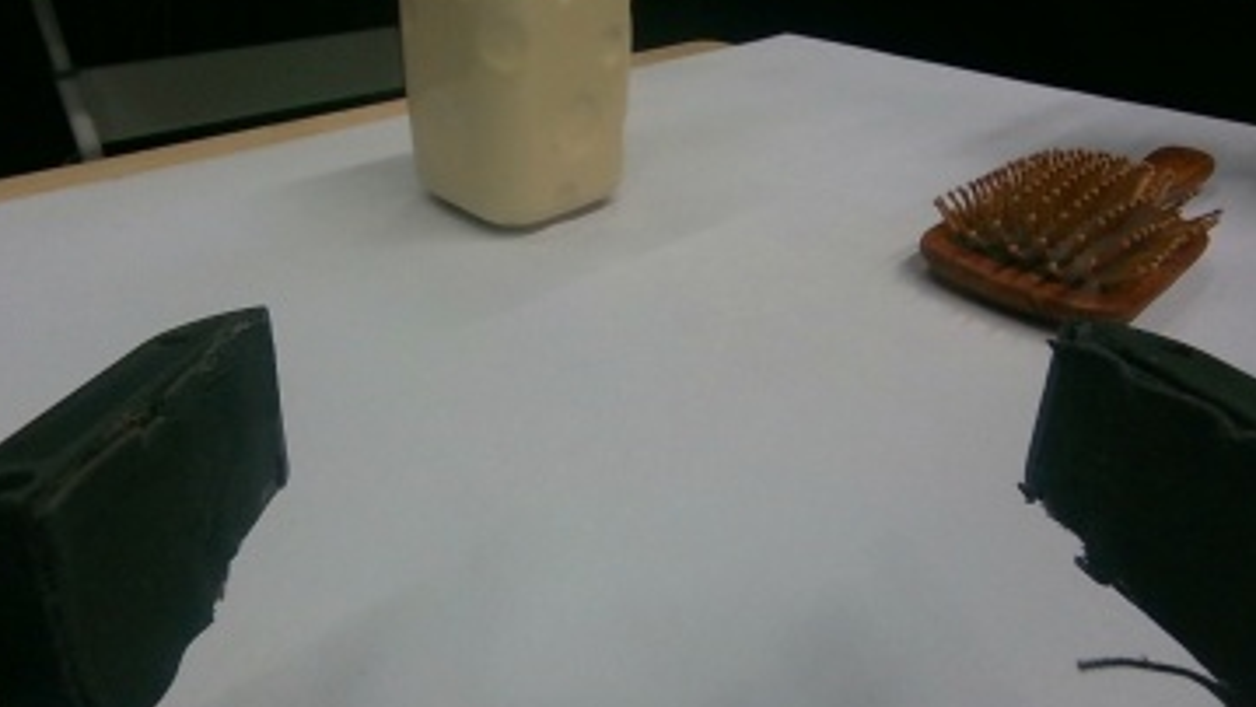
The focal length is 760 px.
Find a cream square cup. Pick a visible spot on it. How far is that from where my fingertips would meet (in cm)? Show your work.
Where the fingertips would meet: at (653, 355), depth ≈ 11.2 cm
Cream square cup: at (516, 8), depth ≈ 29.1 cm
Ahead = object depth - fingertip depth = 29.1 - 11.2 = 17.9 cm
Right of the fingertips ≈ -3.6 cm
Down from the fingertips ≈ -12.3 cm
Distance = sqrt(ahead^2 + right^2 + down^2) = sqrt(17.9^2 + (-3.6)^2 + (-12.3)^2) = 22.0 cm
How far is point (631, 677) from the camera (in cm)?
16.1
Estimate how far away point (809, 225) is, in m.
0.359
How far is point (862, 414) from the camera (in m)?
0.238
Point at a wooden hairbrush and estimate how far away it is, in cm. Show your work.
Position in the image: (1065, 239)
Edges: (921, 241), (1204, 232)
Span in pixels = sqrt((1204 - 921)^2 + (241 - 232)^2) = 283 px
True span ≈ 11.6 cm
Distance = focal length * true span / span in pixels = 760 * 11.6 / 283 = 31.2 cm
